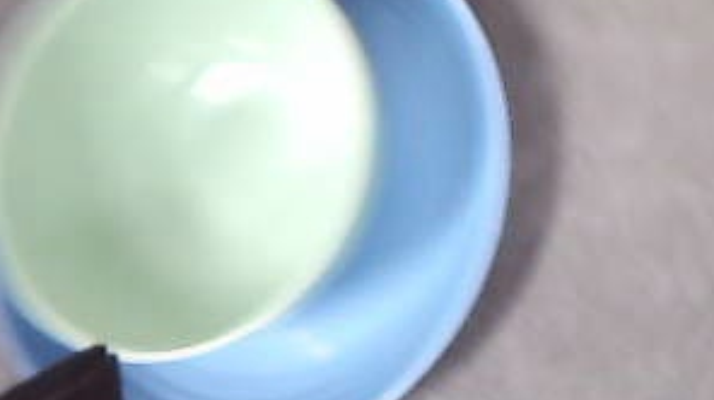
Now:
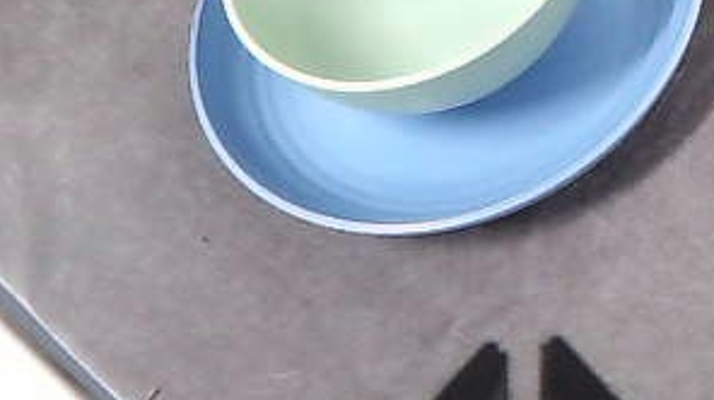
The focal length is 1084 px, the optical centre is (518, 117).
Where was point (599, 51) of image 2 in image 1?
[412, 214]
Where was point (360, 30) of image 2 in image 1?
[159, 212]
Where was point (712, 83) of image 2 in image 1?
[532, 237]
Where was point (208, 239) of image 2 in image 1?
out of view
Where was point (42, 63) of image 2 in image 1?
out of view
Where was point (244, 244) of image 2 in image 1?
out of view
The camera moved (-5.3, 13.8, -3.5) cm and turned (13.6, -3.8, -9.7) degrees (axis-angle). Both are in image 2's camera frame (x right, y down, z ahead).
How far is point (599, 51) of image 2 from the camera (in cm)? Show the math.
Match in image 1: (412, 214)
Lens distortion: small
With the camera's turn undone = (412, 214) rotated by (-13.6, 3.8, 9.7) degrees = (443, 467)
Shift in y = 467 - 51 = 416 px
Pixels from centre = 467 - 117 = 350 px
Depth = (focal length * move down - pixels from centre * move ahead) / shift = (1084 * 13.8 - 350 * (-3.5)) / 416 = (14959.2 - (-1225)) / 416 = 16184.2 / 416 = 38.9 cm
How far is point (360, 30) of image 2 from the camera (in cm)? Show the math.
Match in image 1: (159, 212)
Lens distortion: small
With the camera's turn undone = (159, 212) rotated by (-13.6, 3.8, 9.7) degrees = (190, 417)
Shift in y = 417 - 30 = 387 px
Pixels from centre = 417 - 117 = 300 px
Depth = (focal length * move down - pixels from centre * move ahead) / shift = (1084 * 13.8 - 300 * (-3.5)) / 387 = (14959.2 - (-1050)) / 387 = 16009.2 / 387 = 41.4 cm
